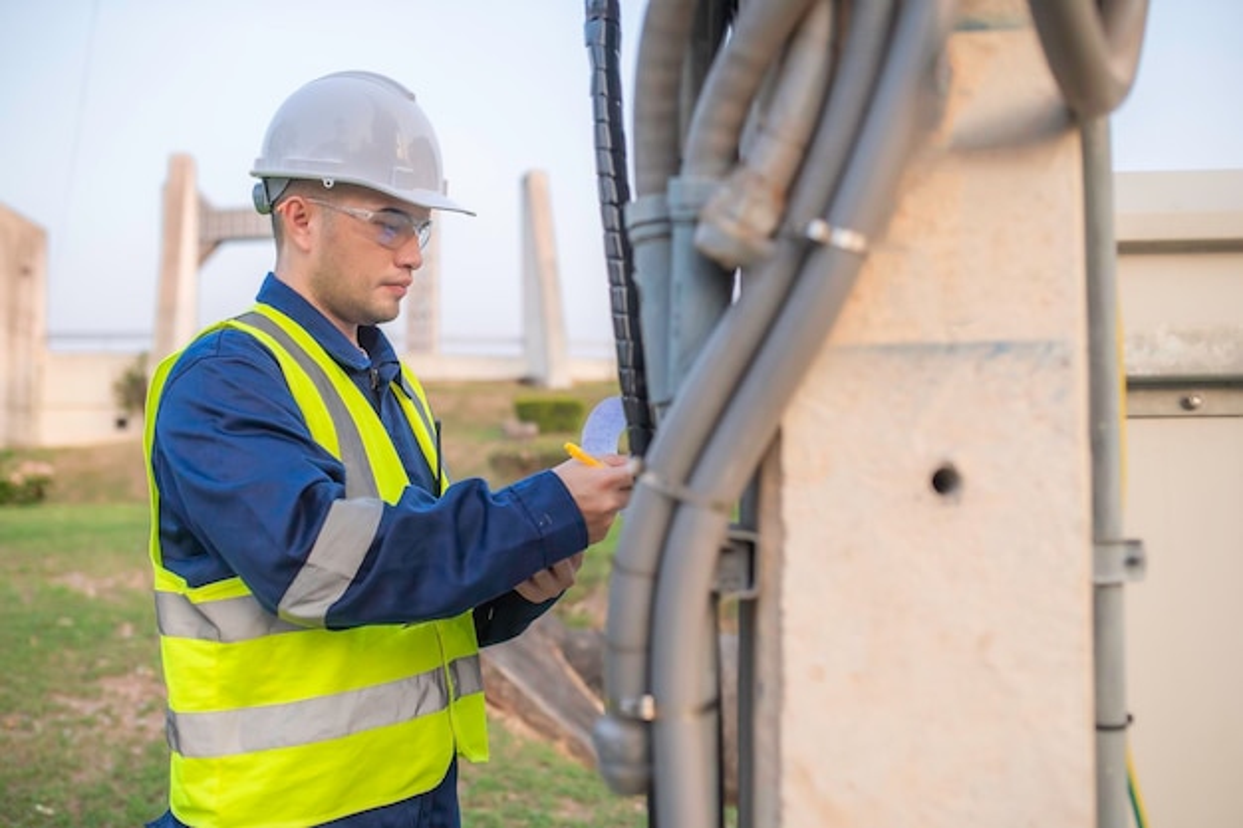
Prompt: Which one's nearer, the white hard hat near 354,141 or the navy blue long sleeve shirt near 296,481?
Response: the navy blue long sleeve shirt

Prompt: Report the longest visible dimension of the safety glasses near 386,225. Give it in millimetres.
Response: 179 millimetres

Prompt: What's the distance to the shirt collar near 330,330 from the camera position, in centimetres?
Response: 227.4 centimetres

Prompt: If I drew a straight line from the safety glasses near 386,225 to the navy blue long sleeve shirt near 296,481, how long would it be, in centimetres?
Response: 48.7 centimetres

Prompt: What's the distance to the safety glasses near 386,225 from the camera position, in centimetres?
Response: 230.0 centimetres

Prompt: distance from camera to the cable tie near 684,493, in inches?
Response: 64.4 inches

